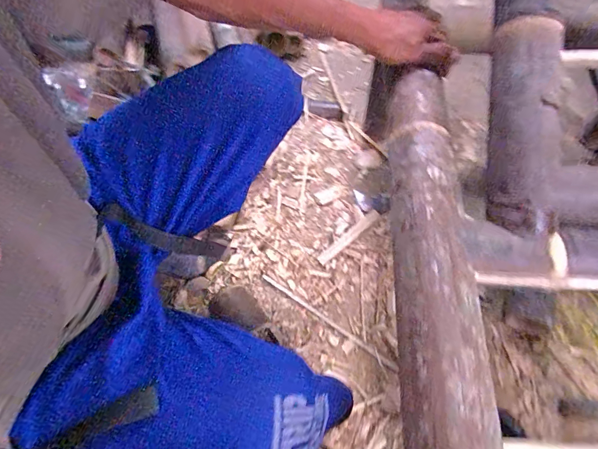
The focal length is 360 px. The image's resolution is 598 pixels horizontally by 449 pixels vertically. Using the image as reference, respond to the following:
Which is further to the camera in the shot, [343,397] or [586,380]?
[586,380]

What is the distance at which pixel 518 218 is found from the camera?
0.342 metres

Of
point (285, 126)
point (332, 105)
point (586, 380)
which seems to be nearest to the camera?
point (285, 126)

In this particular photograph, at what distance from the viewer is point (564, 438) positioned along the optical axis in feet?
1.833

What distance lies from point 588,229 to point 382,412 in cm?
41.4

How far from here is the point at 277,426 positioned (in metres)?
0.280

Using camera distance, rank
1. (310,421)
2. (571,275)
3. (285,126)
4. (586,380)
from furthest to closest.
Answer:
1. (586,380)
2. (285,126)
3. (571,275)
4. (310,421)

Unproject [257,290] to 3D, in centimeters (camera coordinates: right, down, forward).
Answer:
(-8.4, 13.3, 71.6)

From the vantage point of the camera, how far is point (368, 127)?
87.0 cm

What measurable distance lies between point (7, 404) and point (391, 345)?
0.542 metres

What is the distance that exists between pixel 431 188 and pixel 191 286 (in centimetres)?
51.9

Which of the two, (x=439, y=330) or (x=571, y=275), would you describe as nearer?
(x=439, y=330)

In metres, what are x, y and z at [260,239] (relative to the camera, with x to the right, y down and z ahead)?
(-0.085, 0.032, 0.775)

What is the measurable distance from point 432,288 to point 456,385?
80 mm

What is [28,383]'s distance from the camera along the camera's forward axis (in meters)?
0.382

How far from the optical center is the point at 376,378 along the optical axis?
2.052 ft

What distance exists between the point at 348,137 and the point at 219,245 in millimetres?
409

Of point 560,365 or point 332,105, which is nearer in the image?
point 560,365

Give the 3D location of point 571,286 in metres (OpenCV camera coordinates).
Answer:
(0.267, 0.060, 0.349)

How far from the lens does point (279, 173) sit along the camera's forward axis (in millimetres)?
851

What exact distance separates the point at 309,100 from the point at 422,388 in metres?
0.798

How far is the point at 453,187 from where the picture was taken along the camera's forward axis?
370mm

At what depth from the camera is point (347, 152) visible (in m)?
0.864
